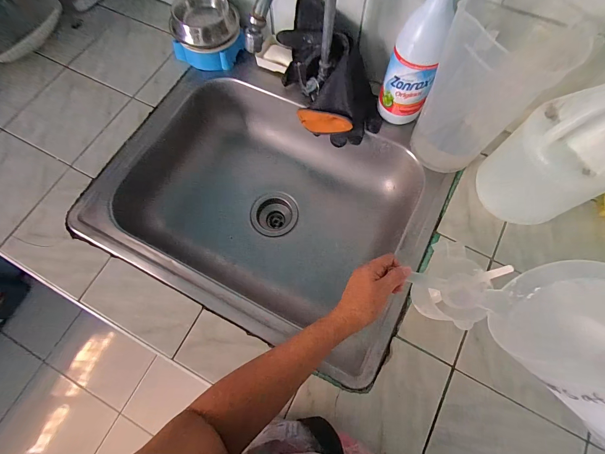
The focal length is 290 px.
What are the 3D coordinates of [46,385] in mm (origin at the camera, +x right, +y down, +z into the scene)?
(-1027, 637, 1117)

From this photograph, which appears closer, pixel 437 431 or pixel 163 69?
pixel 437 431

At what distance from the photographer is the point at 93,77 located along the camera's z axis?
2.291ft

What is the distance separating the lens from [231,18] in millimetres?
636

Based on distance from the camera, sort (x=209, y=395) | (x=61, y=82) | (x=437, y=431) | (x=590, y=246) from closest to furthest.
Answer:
(x=209, y=395)
(x=437, y=431)
(x=590, y=246)
(x=61, y=82)

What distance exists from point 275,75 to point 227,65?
11.7cm

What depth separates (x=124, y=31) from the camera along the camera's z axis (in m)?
0.74

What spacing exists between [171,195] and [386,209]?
49.4 centimetres

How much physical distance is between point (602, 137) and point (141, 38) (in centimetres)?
92.6

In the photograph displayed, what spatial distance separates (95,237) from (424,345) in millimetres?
638

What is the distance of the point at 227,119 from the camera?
0.73m

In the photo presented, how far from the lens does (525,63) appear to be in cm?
45.4

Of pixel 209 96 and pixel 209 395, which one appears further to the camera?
pixel 209 96

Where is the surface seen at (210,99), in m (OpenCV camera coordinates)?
(-0.220, -0.301, 0.692)

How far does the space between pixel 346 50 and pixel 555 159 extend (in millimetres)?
377

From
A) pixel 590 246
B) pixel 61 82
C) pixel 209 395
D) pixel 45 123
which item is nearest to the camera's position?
pixel 209 395

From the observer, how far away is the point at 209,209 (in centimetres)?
68.5

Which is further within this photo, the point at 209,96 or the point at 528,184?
the point at 209,96

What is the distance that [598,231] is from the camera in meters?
0.53

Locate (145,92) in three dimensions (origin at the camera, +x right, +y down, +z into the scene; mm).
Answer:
(-353, -301, 653)

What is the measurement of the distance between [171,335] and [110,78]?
629 millimetres

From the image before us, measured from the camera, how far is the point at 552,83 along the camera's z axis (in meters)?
0.41

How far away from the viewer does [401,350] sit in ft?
1.51
